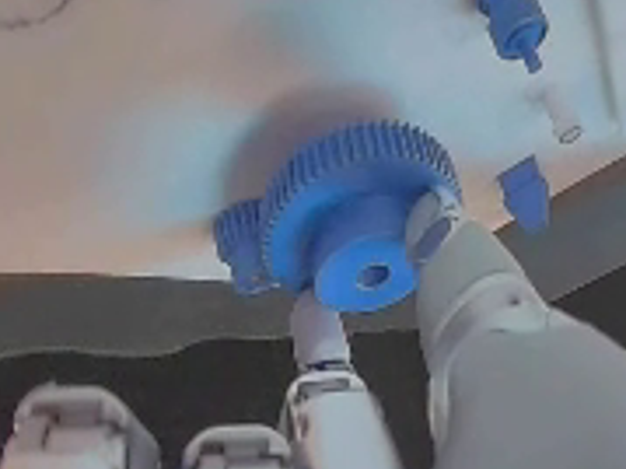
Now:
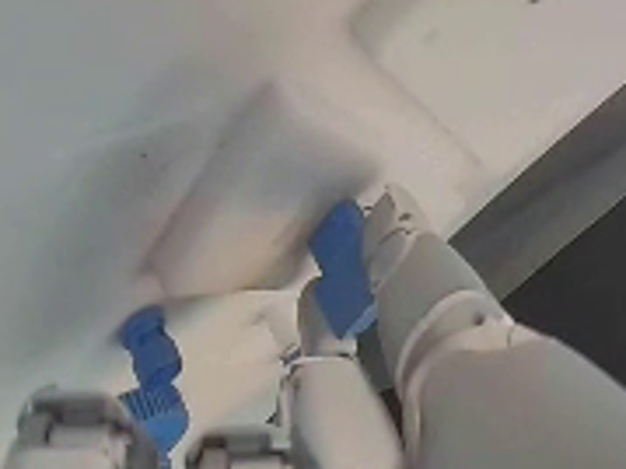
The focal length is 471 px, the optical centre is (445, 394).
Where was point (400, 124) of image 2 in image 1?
out of view
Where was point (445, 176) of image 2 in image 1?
out of view
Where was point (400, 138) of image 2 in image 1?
out of view
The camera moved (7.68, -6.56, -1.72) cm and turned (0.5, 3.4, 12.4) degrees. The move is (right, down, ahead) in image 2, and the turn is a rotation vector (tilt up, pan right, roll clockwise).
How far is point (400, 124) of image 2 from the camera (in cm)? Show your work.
Match in image 1: out of view, so can't triangulate
Estimated depth ≈ 12.0 cm
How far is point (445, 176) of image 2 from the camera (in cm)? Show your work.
Match in image 1: out of view, so can't triangulate
Estimated depth ≈ 16.7 cm
